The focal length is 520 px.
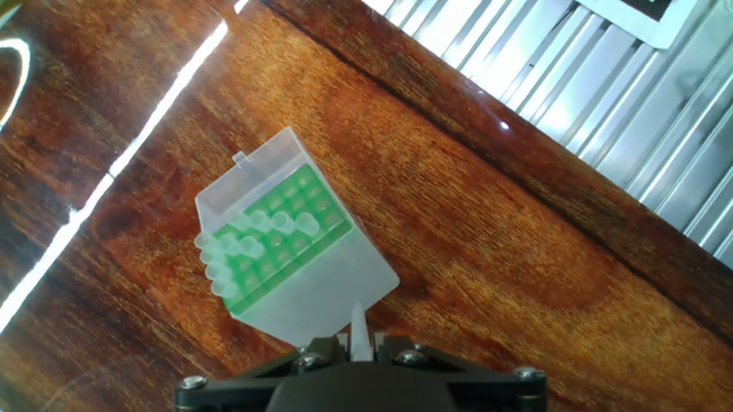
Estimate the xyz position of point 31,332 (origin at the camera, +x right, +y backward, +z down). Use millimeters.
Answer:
(-378, -578, 146)

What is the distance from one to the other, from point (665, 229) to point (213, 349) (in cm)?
50.8

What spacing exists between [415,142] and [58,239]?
41.1 cm

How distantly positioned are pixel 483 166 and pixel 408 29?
0.173 meters

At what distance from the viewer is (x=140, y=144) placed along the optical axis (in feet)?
1.896

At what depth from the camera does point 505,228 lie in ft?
1.851

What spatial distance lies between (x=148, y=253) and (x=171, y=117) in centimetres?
15.3

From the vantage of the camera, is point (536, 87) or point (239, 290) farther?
point (536, 87)

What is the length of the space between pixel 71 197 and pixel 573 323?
1.864 ft

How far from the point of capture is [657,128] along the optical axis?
56.5 cm

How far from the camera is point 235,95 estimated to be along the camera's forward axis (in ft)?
1.888

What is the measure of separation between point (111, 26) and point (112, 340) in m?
0.349

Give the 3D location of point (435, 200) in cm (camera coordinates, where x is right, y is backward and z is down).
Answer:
(7.2, -56.7, -0.1)

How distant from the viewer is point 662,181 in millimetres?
562

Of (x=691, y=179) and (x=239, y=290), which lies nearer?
(x=239, y=290)

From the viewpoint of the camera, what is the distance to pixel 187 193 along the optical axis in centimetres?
57.6

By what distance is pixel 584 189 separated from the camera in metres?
0.563

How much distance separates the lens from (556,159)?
0.564m

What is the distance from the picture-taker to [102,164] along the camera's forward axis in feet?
1.899

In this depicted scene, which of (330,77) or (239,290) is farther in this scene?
(330,77)

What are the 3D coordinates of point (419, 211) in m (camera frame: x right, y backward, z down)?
(0.055, -0.568, 0.011)
